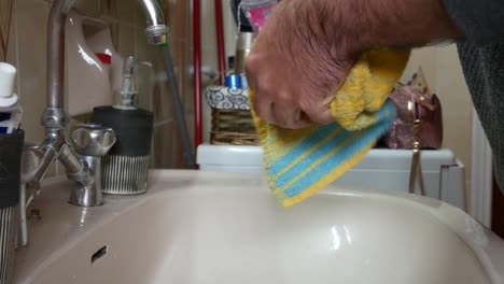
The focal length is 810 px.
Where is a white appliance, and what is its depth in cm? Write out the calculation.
Pixel: (363, 172)
Edges: (197, 155), (464, 179)
Span in the image = √((464 - 197)² + (179 - 155)²) = 268 px
Real span ≈ 46.3 cm
Depth = focal length × real span / span in the image = 810 × 46.3 / 268 = 139.9 cm
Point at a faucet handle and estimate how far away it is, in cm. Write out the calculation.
Pixel: (91, 139)
Edges: (66, 137), (114, 141)
Span in the image = √((114 - 66)² + (141 - 137)²) = 48 px
Real span ≈ 5.7 cm
Depth = focal length × real span / span in the image = 810 × 5.7 / 48 = 96.2 cm
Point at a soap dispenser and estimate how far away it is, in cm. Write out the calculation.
Pixel: (128, 139)
Edges: (125, 194), (128, 57)
Span in the image = √((128 - 125)² + (194 - 57)²) = 137 px
Real span ≈ 17.0 cm
Depth = focal length × real span / span in the image = 810 × 17.0 / 137 = 100.5 cm
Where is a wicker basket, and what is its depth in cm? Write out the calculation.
Pixel: (231, 116)
Edges: (219, 86), (240, 144)
Span in the image = √((240 - 219)² + (144 - 86)²) = 62 px
Real span ≈ 11.3 cm
Depth = focal length × real span / span in the image = 810 × 11.3 / 62 = 147.6 cm
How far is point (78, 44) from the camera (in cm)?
107.4
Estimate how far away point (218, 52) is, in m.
2.011
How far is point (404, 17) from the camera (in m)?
0.680
